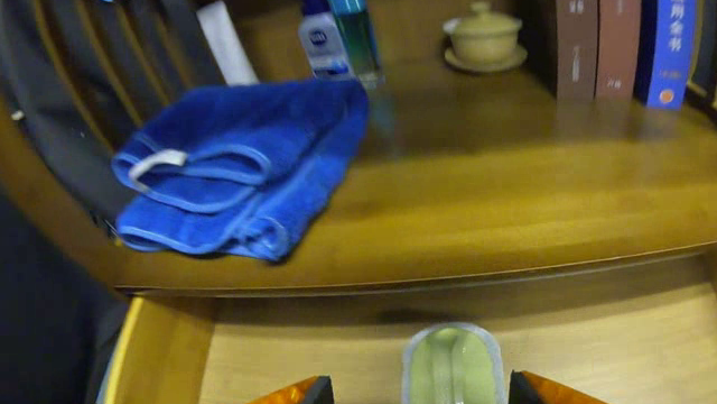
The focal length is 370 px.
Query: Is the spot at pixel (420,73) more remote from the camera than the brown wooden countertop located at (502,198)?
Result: yes
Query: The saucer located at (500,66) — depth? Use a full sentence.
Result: From the lens, the saucer located at (500,66) is about 12.6 inches away.
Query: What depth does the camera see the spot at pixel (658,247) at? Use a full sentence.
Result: The spot at pixel (658,247) has a depth from the camera of 5.7 inches.
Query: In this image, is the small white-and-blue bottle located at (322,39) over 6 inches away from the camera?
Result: yes
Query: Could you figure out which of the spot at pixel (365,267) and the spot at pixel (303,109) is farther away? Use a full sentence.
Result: When the spot at pixel (365,267) and the spot at pixel (303,109) are compared by camera distance, the farther is the spot at pixel (303,109).
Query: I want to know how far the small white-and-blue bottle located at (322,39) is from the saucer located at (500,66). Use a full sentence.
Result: As the crow flies, the small white-and-blue bottle located at (322,39) to the saucer located at (500,66) is 7.6 inches.
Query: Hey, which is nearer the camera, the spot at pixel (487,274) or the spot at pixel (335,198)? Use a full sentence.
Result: Between the spot at pixel (487,274) and the spot at pixel (335,198), the lens is nearest to the spot at pixel (487,274).
